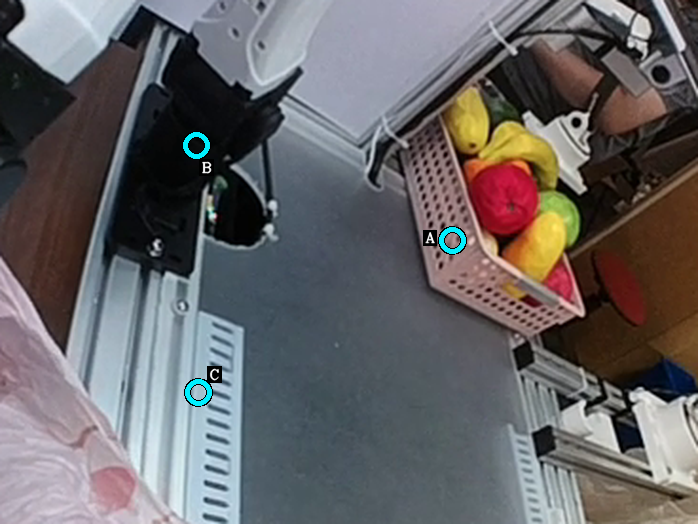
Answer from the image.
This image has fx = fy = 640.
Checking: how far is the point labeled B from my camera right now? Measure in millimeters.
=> 449 mm
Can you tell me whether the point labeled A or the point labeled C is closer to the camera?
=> The point labeled C
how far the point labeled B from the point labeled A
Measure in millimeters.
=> 316 mm
